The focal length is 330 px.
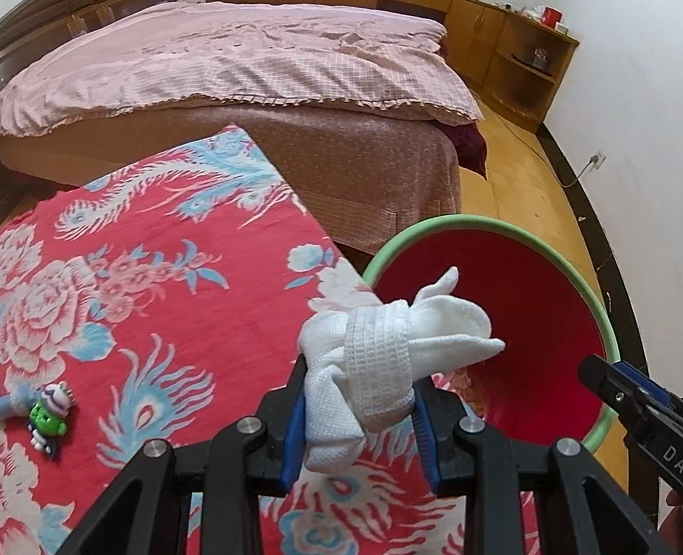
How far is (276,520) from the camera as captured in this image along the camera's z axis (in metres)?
0.119

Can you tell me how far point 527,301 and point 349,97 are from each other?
489 millimetres

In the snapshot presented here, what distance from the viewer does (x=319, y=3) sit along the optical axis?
2022mm

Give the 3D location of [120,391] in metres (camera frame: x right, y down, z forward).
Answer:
(-0.128, 0.064, 0.146)

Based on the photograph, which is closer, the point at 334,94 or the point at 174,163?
the point at 174,163

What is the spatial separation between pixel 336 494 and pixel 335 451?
6.4 cm

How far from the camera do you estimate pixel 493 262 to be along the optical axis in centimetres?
30.8

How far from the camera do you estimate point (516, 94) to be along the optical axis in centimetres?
186.2

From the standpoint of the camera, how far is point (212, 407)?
5.91 inches

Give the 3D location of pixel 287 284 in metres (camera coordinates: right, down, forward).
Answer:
(-0.034, 0.004, 0.202)

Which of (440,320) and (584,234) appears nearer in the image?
(440,320)

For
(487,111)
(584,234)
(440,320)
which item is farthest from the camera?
(487,111)

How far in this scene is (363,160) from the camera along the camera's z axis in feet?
1.998

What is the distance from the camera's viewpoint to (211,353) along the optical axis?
16.9 cm

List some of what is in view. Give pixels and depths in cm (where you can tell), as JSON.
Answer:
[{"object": "crumpled white tissue", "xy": [396, 349], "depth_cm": 9.6}, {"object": "pink cover", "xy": [243, 63], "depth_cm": 59.7}, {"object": "red floral cloth", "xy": [122, 290], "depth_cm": 18.6}, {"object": "small green toy", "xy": [50, 412]}]

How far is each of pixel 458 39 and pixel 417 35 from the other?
58.04 inches

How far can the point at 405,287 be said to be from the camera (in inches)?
12.07

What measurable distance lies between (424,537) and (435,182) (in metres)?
0.635
